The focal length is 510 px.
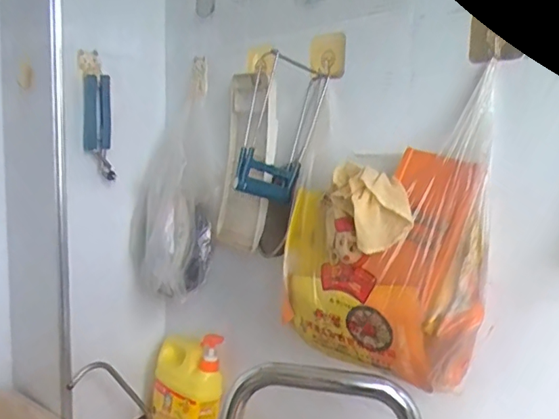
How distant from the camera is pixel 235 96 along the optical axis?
74.1 centimetres

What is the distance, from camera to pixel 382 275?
0.52 metres

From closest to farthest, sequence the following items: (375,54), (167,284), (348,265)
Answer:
1. (348,265)
2. (375,54)
3. (167,284)

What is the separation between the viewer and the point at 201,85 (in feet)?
2.62

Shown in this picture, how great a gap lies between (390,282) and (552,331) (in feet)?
0.56

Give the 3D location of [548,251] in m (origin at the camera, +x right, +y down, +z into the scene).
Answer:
(0.269, 0.042, 0.506)

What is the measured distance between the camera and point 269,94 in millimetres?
671

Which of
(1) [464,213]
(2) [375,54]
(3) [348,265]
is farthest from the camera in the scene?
(2) [375,54]

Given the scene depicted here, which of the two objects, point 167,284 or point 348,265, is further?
point 167,284

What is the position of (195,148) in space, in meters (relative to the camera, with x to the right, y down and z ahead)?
(-0.134, -0.098, 0.807)

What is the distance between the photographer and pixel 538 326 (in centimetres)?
51.9

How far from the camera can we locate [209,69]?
0.79 metres

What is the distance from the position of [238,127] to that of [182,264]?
0.753 feet

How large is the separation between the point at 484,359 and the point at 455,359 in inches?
1.63

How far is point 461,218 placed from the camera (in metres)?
0.50

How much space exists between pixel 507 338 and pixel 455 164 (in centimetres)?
19.5

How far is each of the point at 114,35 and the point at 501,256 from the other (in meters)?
0.64

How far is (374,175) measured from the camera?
53.3cm

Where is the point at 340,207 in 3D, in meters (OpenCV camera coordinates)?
(0.067, -0.002, 0.558)

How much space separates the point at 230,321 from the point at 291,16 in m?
0.48

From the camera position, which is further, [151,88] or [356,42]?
[151,88]

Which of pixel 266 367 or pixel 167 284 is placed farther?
pixel 167 284

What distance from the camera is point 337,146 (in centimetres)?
63.1
